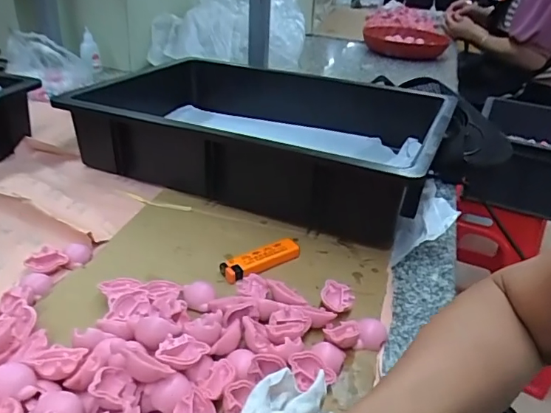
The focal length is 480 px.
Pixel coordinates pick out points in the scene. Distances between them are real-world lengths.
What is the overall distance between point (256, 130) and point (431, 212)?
37.8 centimetres

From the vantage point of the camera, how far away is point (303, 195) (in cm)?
48.7

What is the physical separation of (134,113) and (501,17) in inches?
65.74

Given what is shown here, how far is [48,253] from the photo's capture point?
449mm

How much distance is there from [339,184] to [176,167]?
20.2 cm

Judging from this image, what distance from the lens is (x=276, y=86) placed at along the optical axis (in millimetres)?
767

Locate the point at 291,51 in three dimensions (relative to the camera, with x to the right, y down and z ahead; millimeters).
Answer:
(41, -398, 1238)

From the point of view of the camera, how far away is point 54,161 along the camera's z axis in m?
0.644

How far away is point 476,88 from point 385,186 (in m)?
1.382

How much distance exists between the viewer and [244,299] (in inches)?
15.50

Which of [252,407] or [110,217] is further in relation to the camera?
[110,217]

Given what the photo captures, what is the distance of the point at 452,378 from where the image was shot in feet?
1.004

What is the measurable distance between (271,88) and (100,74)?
0.375 m

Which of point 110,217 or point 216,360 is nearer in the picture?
point 216,360

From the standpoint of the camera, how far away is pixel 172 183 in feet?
1.954

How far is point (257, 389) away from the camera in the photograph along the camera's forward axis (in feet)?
1.034

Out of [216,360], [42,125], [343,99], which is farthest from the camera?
[343,99]

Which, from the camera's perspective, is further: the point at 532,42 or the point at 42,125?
the point at 532,42

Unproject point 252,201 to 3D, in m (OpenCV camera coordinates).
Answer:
(-0.024, -0.005, 0.516)

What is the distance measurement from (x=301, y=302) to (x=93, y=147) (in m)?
0.345

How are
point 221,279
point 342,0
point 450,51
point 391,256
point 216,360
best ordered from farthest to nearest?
point 342,0 → point 450,51 → point 391,256 → point 221,279 → point 216,360

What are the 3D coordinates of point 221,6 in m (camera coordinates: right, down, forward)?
(-0.129, -0.477, 1.151)

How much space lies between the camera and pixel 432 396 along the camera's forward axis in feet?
0.975
